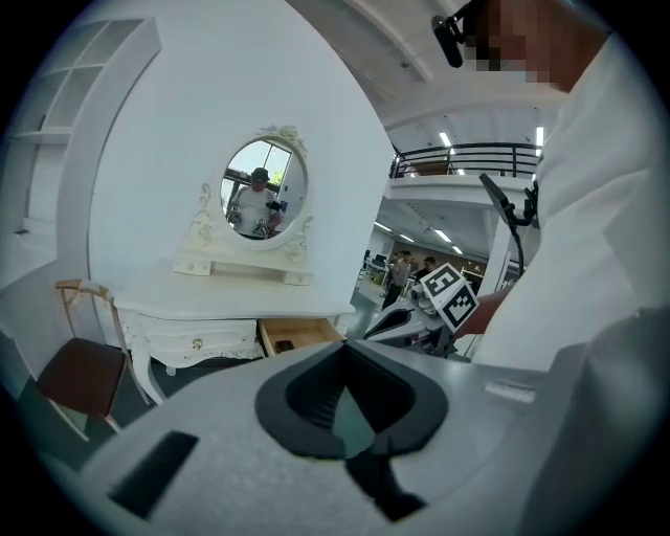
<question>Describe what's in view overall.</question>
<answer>A white vanity table with an ornate oval mirror stands against a pale wall, with a brown-seated chair to its left and built-in shelving beyond. Someone in a white top is close on the right, near a device with black-and-white marker patterns, and a dark gripper is in the foreground. Behind them is a large indoor space with a railed upper level and a few people.</answer>
<question>How much further from the lens than the spot at (x=229, y=233) is the spot at (x=451, y=193)?</question>
<answer>62.3 inches.</answer>
<question>how far away is the drawer at (x=297, y=336) from the camera in this shot</question>
<answer>25.5 inches.</answer>
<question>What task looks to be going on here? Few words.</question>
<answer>Apparently opening or closing a vanity drawer</answer>
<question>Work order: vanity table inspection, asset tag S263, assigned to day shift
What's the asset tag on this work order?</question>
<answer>The asset tag is S263.</answer>
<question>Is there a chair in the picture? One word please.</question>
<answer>Yes</answer>
